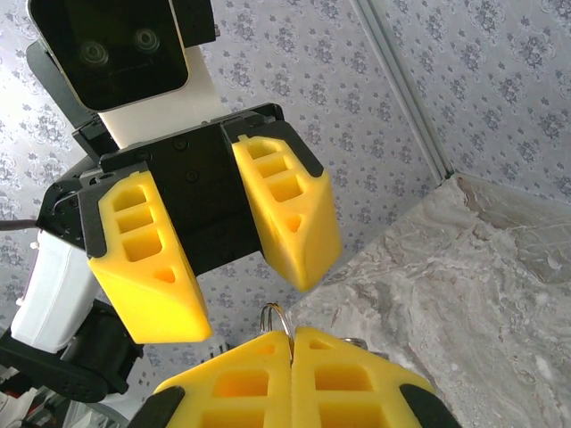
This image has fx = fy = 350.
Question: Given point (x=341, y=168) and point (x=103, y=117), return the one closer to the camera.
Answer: point (x=103, y=117)

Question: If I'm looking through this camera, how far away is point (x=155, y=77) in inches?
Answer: 5.3 inches

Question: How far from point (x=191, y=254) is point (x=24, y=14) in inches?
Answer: 26.0 inches

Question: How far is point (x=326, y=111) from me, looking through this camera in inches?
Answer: 30.8 inches

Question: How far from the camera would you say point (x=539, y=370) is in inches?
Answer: 18.4 inches

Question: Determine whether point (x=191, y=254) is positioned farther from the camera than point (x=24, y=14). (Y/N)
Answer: N

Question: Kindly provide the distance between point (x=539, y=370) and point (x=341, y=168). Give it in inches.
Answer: 21.0 inches

